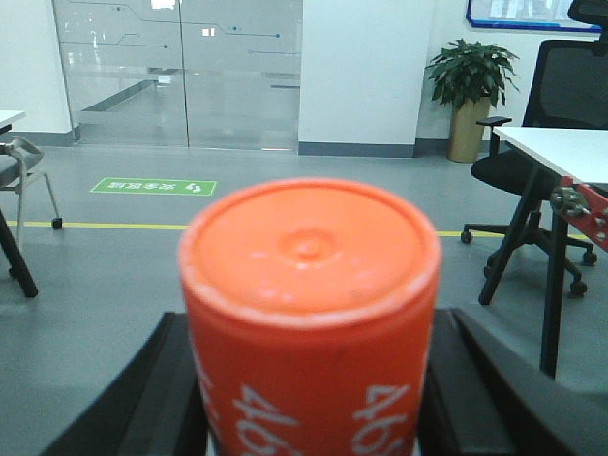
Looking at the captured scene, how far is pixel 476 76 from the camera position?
3581mm

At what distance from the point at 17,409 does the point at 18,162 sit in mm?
1059

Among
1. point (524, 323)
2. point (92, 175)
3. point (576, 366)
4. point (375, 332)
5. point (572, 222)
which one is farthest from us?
point (92, 175)

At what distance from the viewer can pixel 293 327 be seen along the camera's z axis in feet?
0.223

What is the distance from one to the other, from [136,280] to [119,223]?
2.123ft

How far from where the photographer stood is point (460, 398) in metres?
0.080

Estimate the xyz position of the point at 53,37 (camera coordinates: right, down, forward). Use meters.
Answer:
(-1.853, -1.416, 3.554)

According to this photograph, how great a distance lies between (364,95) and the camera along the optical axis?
12.374 feet

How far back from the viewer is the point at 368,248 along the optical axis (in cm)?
8.0

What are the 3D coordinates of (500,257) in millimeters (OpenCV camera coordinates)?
(794, 117, 1962)

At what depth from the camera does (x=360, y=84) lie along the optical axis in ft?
12.253

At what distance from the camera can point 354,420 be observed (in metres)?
0.076

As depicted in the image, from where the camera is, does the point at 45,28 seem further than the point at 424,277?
Yes

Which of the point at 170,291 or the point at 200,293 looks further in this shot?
the point at 170,291

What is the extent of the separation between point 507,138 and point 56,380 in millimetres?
1680

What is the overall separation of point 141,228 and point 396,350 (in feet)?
8.745

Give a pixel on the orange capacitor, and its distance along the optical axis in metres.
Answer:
(308, 287), 0.073 metres

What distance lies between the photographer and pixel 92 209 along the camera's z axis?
279.3 centimetres
